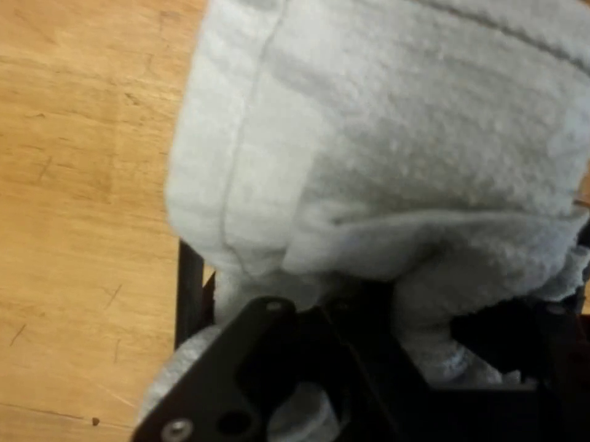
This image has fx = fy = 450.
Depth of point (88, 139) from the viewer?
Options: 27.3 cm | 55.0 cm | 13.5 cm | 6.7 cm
27.3 cm
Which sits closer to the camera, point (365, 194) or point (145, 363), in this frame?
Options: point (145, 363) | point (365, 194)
point (365, 194)
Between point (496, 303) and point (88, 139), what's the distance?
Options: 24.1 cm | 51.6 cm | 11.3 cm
24.1 cm
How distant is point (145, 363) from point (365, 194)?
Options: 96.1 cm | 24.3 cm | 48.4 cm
24.3 cm
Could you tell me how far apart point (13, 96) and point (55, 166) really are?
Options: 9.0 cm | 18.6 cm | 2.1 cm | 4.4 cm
4.4 cm
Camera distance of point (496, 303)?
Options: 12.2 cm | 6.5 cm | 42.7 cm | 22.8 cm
12.2 cm
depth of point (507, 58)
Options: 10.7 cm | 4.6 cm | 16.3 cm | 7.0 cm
10.7 cm
